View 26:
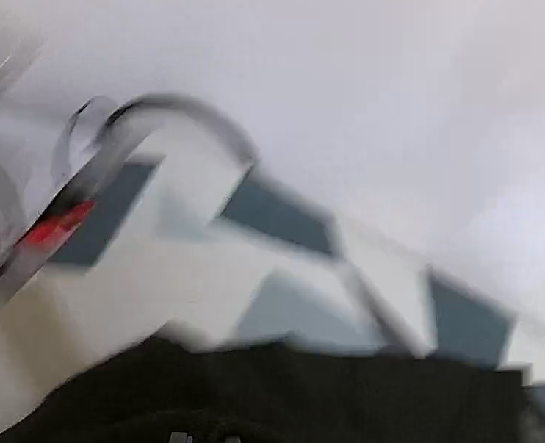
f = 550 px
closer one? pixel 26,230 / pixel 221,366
pixel 221,366
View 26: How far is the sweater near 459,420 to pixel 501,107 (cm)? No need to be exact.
24
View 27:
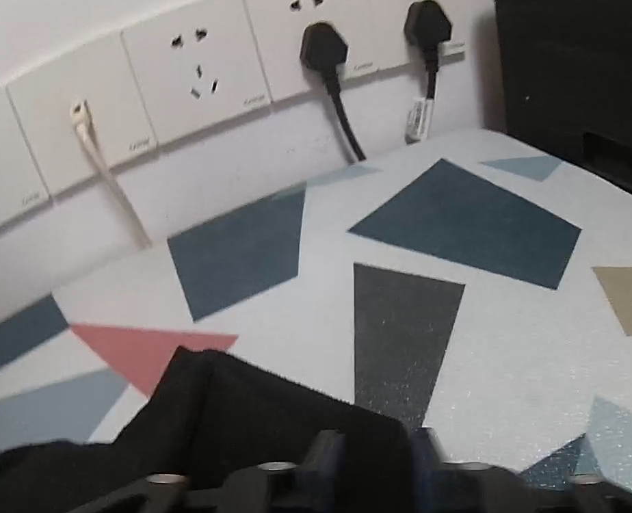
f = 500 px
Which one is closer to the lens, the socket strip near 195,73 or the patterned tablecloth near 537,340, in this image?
patterned tablecloth
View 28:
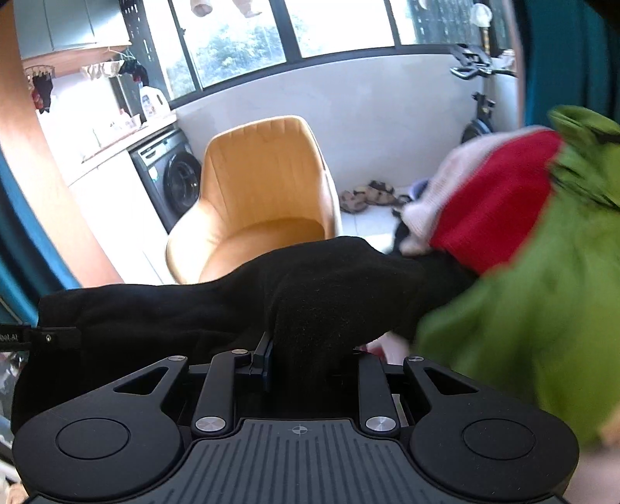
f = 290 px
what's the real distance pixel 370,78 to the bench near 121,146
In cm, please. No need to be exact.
178
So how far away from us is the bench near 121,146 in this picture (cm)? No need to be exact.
149
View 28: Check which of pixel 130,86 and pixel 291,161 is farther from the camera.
pixel 130,86
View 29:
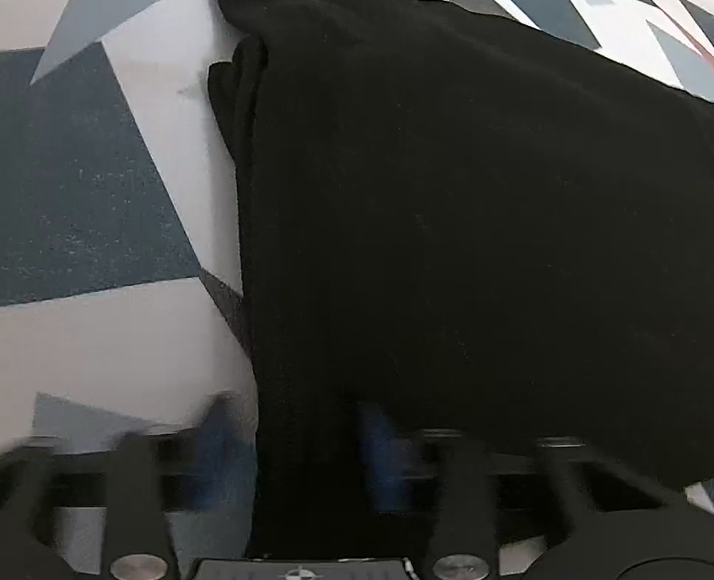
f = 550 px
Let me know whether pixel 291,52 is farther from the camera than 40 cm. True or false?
False.
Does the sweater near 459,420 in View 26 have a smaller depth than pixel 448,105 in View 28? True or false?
True.
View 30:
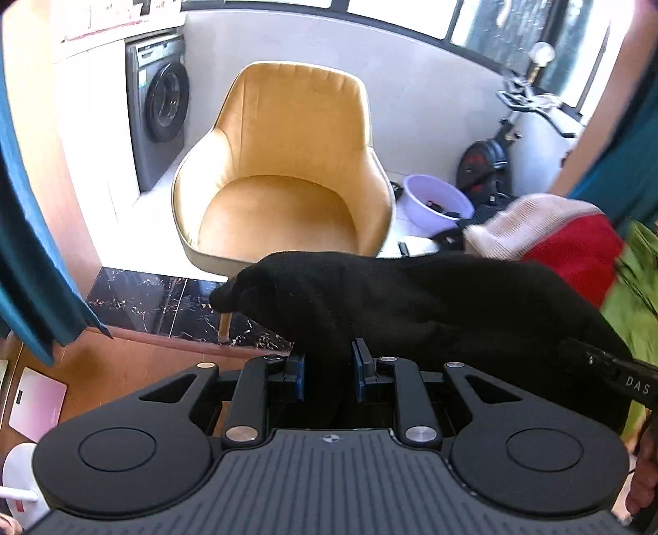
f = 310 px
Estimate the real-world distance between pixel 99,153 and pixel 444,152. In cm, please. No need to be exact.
205
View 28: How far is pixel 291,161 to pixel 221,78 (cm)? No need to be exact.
156
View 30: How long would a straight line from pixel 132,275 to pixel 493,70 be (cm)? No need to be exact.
232
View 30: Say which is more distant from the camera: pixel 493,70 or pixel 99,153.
pixel 493,70
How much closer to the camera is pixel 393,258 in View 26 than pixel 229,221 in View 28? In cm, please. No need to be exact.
68
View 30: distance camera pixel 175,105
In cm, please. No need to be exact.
144
